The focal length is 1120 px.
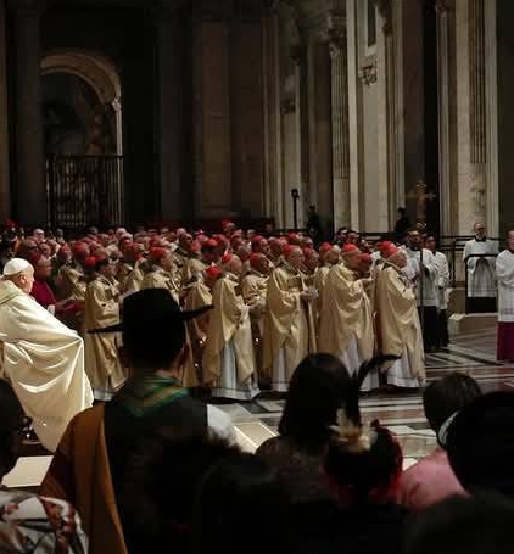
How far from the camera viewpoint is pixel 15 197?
3400 cm

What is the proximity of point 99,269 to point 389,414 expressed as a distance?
3.47 metres

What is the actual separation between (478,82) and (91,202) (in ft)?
68.4

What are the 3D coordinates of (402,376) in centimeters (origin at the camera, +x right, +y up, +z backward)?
(163, -112, -1253)

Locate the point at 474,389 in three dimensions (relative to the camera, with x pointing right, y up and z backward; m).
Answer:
(0.76, -0.39, -3.91)

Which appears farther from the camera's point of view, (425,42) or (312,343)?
(425,42)

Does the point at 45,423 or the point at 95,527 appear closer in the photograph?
the point at 95,527

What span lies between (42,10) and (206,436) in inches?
1282

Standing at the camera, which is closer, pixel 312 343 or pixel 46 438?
pixel 46 438

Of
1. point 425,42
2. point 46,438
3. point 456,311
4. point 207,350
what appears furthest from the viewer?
point 425,42

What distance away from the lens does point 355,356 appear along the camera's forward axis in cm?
1235

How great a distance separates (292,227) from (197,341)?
19972 millimetres

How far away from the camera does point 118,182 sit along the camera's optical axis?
130ft

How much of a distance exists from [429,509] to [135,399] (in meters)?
1.64

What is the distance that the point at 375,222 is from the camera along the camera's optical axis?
2559cm

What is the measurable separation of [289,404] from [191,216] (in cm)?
3216

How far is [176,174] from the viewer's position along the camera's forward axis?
35.2 m

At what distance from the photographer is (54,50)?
130 feet

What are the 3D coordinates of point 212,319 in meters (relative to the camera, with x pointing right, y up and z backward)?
(-0.49, -0.47, -12.37)

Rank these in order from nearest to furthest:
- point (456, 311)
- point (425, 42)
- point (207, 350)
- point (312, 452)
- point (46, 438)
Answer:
point (312, 452)
point (46, 438)
point (207, 350)
point (456, 311)
point (425, 42)

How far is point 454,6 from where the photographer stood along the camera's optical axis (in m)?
21.4

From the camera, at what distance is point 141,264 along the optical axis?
1332cm

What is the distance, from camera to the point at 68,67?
44.8 metres
